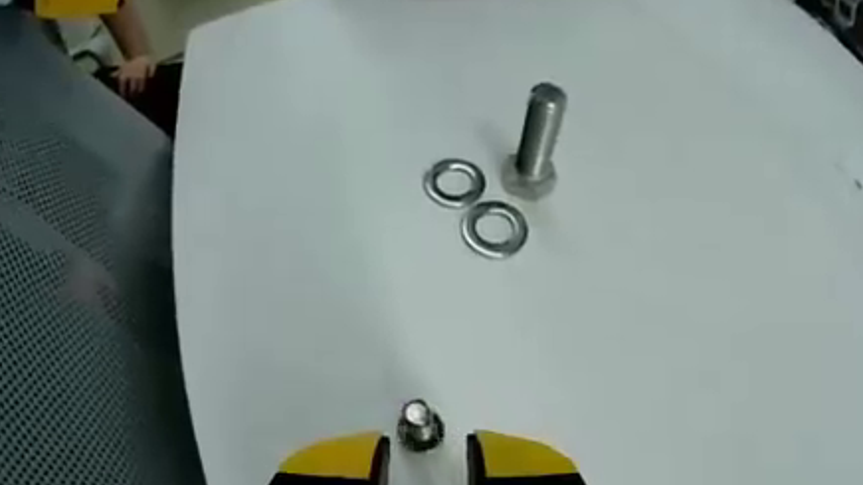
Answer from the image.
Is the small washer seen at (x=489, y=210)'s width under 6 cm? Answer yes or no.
Yes.
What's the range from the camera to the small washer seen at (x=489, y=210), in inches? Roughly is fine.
About 9 in.
